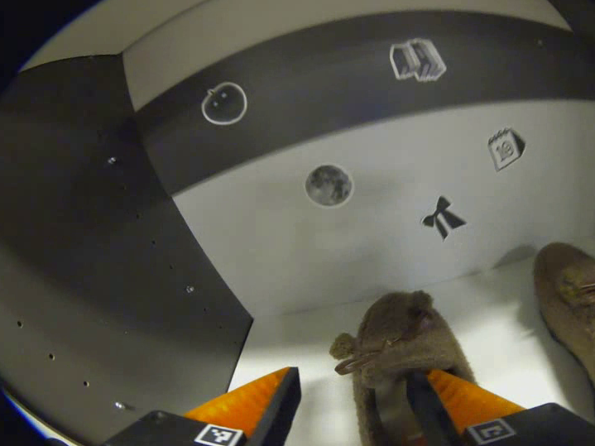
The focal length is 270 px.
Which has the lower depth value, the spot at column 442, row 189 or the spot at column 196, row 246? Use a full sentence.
In the comparison between the spot at column 442, row 189 and the spot at column 196, row 246, the closer to the camera is the spot at column 442, row 189.
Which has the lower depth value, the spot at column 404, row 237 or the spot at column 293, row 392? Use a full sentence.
In the comparison between the spot at column 404, row 237 and the spot at column 293, row 392, the closer to the camera is the spot at column 293, row 392.
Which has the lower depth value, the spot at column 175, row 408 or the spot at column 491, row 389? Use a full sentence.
In the comparison between the spot at column 175, row 408 and the spot at column 491, row 389, the closer to the camera is the spot at column 491, row 389.
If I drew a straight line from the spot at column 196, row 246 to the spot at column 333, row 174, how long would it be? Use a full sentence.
As the crow flies, the spot at column 196, row 246 to the spot at column 333, row 174 is 16.9cm.
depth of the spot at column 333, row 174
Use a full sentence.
The spot at column 333, row 174 lies at roughly 21.9cm from the camera.
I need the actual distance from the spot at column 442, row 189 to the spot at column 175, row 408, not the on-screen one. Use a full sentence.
The actual distance between the spot at column 442, row 189 and the spot at column 175, row 408 is close to 32.0cm.
